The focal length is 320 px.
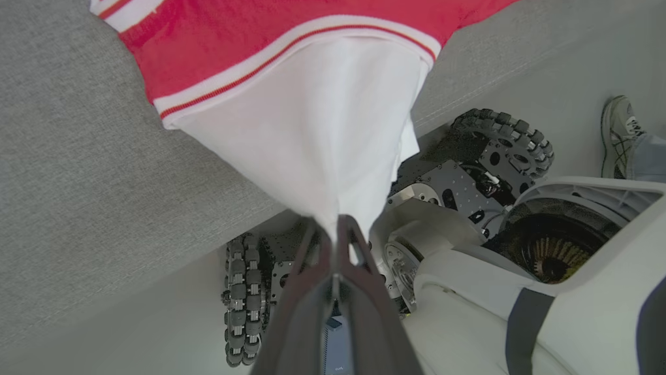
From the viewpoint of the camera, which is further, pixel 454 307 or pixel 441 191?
pixel 441 191

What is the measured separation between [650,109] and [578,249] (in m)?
1.243

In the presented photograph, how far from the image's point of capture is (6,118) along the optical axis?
172 millimetres

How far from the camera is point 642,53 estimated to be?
0.996 m

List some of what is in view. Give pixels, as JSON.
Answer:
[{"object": "white sleeve", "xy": [317, 127]}]

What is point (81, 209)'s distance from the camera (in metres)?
0.197

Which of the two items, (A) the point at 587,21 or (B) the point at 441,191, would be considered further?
(B) the point at 441,191

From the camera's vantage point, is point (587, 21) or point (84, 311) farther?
point (587, 21)

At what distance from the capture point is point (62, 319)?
0.679 feet

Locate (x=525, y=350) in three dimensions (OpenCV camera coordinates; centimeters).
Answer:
(11.7, 9.9, 18.4)

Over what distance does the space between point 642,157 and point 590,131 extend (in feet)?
0.501

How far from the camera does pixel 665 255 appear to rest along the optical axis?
6.68 inches

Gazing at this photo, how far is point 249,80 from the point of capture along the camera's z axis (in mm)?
186

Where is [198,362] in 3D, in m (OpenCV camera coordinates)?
(-0.187, 0.242, 0.431)

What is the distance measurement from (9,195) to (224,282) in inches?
10.80

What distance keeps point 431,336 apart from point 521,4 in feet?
1.067

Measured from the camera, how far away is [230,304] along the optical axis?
412 millimetres

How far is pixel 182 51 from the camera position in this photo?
184 mm
